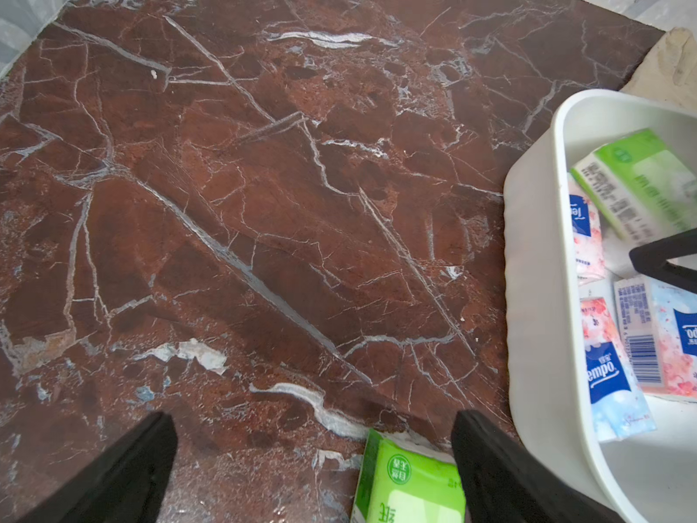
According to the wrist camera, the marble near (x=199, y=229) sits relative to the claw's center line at 1.2 centimeters up.
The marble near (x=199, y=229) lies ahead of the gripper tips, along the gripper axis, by 13.1 centimeters.
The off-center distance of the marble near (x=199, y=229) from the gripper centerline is 7.9 centimeters to the left.
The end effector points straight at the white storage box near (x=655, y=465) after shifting 22.5 centimeters to the right and 11.1 centimeters down.
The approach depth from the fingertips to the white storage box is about 5.1 centimeters.
